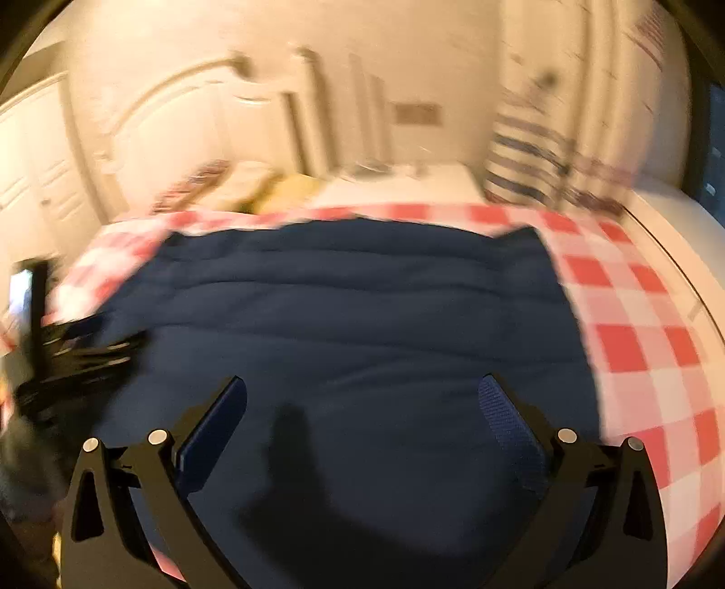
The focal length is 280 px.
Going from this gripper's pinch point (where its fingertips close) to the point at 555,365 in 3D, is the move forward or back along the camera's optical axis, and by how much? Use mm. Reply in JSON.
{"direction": "forward", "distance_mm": 31}

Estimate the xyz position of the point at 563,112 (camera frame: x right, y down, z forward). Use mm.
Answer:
(459, -431, 404)

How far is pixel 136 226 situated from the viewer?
46.2 centimetres

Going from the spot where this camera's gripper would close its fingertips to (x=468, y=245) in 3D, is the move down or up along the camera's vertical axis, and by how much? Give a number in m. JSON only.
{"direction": "up", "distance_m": 0.089}

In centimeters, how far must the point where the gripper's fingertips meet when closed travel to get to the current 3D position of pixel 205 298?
17.4

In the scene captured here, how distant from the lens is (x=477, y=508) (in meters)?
0.107

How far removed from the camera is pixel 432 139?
95.7cm

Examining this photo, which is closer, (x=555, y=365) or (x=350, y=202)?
(x=555, y=365)

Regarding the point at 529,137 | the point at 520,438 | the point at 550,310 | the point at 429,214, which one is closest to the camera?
the point at 520,438

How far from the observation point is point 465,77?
0.748 meters

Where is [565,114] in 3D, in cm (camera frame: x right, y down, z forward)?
(45.3, -41.7, 39.5)

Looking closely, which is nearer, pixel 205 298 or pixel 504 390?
pixel 504 390

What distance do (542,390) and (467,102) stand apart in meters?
1.094

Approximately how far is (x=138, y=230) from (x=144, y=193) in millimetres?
1295

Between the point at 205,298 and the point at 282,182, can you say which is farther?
the point at 282,182

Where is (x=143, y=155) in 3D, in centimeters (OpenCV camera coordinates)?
(-126.8, -84.1, 107.6)

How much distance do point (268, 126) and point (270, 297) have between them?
109.7cm

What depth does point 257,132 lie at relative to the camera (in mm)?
987

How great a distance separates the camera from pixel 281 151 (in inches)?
41.13

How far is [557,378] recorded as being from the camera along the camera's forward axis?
15.3 cm

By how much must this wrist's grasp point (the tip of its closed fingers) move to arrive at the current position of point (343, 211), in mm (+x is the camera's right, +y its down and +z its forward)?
(-31, -172, 284)

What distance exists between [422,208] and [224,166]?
98.9 centimetres

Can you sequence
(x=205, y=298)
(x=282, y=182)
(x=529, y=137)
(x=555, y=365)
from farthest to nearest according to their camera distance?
(x=282, y=182) → (x=529, y=137) → (x=205, y=298) → (x=555, y=365)

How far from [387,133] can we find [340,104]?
22.6 centimetres

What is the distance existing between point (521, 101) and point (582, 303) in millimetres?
663

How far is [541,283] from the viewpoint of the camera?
204 mm

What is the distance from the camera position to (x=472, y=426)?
0.142m
